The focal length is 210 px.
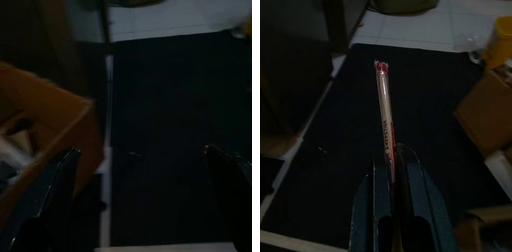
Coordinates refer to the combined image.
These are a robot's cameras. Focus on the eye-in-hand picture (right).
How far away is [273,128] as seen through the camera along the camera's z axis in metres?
0.91

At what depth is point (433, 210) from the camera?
0.227 ft

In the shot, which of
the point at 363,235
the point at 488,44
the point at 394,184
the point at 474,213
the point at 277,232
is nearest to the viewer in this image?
the point at 363,235

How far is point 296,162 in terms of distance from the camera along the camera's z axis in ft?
2.90

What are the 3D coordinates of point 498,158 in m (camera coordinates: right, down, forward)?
(0.397, 0.114, 0.777)

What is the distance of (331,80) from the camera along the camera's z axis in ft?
4.00

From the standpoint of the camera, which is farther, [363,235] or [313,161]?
[313,161]

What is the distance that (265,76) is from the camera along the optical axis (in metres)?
0.69

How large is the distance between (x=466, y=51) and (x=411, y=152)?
4.858 feet

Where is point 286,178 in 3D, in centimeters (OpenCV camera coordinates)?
(-39.6, 20.8, 83.7)

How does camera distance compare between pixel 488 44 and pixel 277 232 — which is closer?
pixel 277 232

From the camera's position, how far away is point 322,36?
102.1 cm

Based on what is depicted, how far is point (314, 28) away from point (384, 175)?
1.02 m

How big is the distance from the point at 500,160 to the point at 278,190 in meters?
0.82

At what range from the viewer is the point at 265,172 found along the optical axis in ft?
2.80

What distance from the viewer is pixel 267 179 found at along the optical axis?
0.83 m

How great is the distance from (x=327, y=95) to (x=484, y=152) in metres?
0.81

